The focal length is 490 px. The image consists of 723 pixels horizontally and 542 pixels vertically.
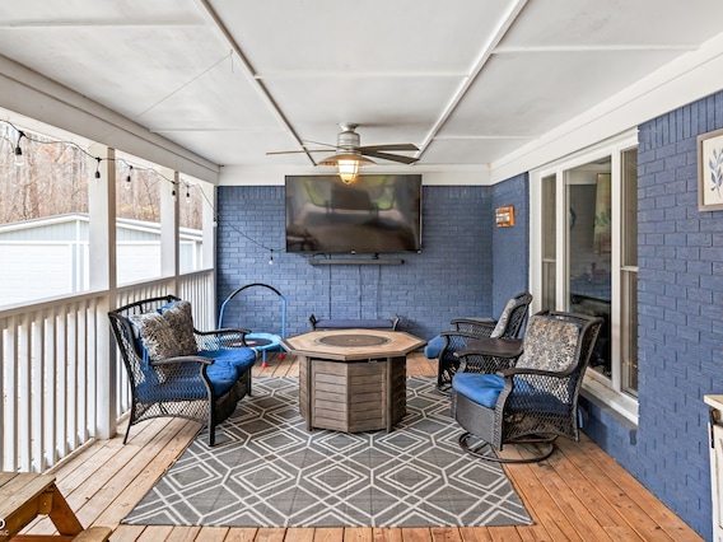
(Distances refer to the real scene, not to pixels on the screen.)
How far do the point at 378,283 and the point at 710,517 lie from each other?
4.62 m

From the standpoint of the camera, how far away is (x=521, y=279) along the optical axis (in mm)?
5465

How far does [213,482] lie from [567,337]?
253 centimetres

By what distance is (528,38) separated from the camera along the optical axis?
2375mm

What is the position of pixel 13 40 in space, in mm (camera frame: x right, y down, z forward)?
(-1746, -1160, 2508)

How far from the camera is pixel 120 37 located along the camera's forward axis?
2.45 m

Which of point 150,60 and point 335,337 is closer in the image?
point 150,60

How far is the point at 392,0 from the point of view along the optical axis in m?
2.03

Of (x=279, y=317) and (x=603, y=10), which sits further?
(x=279, y=317)

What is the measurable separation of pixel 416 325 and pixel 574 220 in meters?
2.82

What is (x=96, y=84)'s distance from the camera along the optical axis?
322 cm

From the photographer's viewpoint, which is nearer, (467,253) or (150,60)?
(150,60)

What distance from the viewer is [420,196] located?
6330 millimetres

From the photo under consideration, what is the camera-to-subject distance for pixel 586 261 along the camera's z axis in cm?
417

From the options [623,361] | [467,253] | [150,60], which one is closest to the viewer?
[150,60]

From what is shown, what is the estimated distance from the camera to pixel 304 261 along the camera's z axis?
663 cm

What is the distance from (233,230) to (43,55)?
399 centimetres

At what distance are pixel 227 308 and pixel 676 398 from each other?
5.37 m

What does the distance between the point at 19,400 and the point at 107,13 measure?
2.33 meters

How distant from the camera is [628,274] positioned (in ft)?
11.3

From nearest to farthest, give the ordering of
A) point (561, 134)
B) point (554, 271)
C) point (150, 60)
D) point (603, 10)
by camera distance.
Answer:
point (603, 10) → point (150, 60) → point (561, 134) → point (554, 271)

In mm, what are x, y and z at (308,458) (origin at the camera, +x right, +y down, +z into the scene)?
(-364, 1299, 3390)

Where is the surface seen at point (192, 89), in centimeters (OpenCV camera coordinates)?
(-113, -121, 331)
